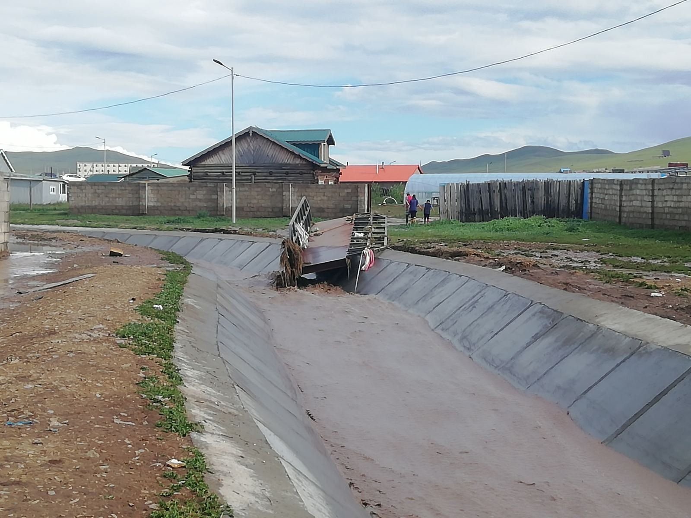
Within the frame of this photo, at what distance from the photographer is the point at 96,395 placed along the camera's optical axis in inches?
268

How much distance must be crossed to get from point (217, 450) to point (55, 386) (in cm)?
192

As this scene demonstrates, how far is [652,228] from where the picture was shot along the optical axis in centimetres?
2350

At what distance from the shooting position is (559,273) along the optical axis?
15695 millimetres

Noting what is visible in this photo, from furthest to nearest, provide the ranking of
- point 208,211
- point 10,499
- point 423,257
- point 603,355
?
point 208,211
point 423,257
point 603,355
point 10,499

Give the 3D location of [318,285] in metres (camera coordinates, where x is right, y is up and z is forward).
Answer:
(-0.78, -0.78, 21.25)

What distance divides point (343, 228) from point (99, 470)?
21.7 m

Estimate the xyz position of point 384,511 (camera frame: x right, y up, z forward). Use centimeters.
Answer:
(39, -252, 733)

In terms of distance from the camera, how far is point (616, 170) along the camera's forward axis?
65.4 metres

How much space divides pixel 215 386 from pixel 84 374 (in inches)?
58.9

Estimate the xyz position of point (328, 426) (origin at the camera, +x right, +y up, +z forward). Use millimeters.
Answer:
(-236, -2258, 9906)

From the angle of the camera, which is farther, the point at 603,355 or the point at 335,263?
the point at 335,263

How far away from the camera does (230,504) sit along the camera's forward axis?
16.6 feet

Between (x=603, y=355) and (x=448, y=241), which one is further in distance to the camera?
(x=448, y=241)

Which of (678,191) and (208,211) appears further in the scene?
(208,211)

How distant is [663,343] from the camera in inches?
370

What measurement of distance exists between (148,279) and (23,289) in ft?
7.98

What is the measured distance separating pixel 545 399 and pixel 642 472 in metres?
2.62

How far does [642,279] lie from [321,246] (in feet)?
36.8

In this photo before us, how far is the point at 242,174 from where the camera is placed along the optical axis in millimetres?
45969

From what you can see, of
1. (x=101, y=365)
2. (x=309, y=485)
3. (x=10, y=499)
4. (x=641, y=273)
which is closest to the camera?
(x=10, y=499)

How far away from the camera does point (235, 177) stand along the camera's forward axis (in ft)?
138

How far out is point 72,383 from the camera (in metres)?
7.09
